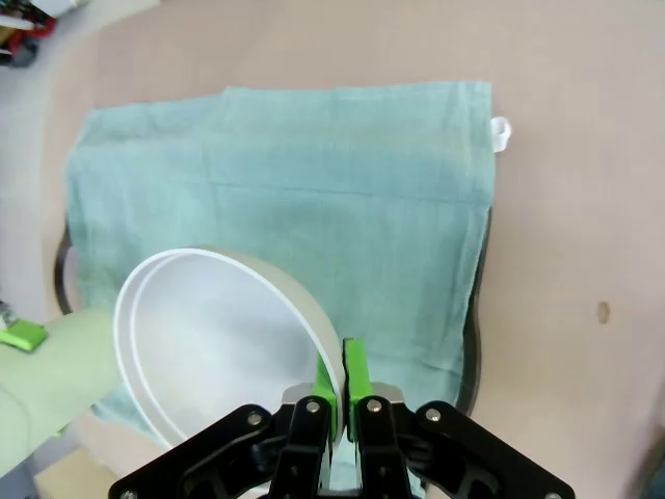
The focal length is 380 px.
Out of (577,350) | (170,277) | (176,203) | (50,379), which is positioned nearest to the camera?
(170,277)

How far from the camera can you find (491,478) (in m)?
0.078

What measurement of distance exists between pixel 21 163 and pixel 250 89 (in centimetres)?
41.1

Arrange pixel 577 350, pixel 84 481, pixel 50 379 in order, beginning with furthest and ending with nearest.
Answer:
pixel 84 481 > pixel 577 350 > pixel 50 379

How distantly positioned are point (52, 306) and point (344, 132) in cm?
44.7

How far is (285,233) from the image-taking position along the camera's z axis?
26.5 centimetres

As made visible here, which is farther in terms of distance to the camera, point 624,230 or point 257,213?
point 257,213

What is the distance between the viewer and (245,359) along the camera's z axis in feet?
0.572

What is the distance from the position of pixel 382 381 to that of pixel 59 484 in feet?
8.758

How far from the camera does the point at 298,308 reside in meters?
0.126

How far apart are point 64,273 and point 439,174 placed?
392 mm

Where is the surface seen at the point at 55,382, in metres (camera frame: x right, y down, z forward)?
(-0.185, 0.081, 0.188)

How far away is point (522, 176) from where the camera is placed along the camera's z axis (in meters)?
0.218

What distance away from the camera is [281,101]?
0.257m

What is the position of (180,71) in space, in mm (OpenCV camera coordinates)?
(-139, -164, 284)

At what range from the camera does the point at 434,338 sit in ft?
0.779

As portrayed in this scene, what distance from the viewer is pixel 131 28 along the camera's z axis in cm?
29.7

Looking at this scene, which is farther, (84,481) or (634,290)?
(84,481)

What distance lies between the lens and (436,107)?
22.4cm

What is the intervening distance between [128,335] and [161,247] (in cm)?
16.9

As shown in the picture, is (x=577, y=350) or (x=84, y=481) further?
(x=84, y=481)

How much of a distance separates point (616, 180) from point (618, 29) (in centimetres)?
11.1

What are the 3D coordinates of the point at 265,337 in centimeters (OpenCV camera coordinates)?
(-3.3, 3.6, 16.8)
